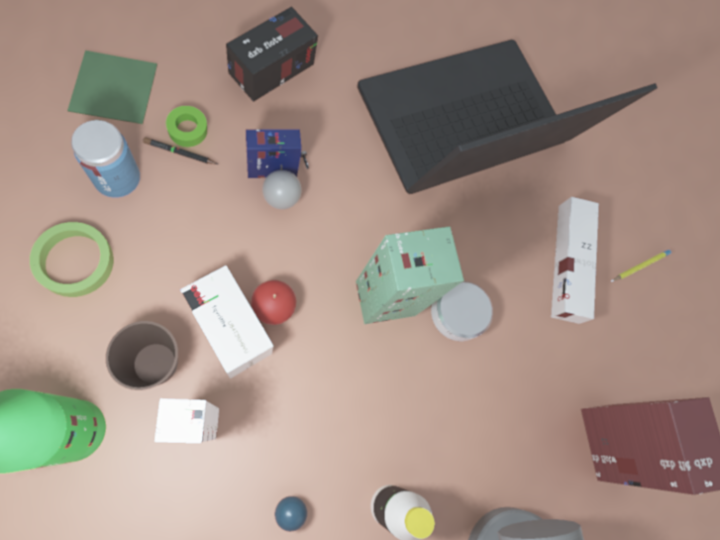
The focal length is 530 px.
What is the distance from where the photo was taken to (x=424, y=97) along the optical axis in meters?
0.89

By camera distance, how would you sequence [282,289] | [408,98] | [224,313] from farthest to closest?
[408,98] > [282,289] > [224,313]

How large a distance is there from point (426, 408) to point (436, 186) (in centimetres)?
34.6

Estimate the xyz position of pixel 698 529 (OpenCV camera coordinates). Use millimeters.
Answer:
(485, 372, 775)

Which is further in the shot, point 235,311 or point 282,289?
point 282,289

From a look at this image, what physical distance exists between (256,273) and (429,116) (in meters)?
0.39

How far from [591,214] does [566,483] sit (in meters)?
0.41

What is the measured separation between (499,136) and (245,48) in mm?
398

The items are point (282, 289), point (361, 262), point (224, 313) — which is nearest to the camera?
point (224, 313)

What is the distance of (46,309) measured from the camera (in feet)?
2.29

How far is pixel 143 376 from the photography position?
27.28 inches

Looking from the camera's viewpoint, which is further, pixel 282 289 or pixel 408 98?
pixel 408 98

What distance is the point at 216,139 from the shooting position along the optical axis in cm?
81.3

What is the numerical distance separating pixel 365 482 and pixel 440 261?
0.32 m

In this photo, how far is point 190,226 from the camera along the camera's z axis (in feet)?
2.51

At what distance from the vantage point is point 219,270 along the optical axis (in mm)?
677

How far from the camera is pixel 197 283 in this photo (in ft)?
2.19

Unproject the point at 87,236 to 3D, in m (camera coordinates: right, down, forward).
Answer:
(-0.376, -0.046, 0.727)

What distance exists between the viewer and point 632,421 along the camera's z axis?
0.69 m

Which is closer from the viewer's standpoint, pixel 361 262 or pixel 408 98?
pixel 361 262

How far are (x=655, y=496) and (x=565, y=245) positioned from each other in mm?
384

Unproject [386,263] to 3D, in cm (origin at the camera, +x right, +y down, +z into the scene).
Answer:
(3.1, -0.8, 61.3)

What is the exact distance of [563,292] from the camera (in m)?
0.81
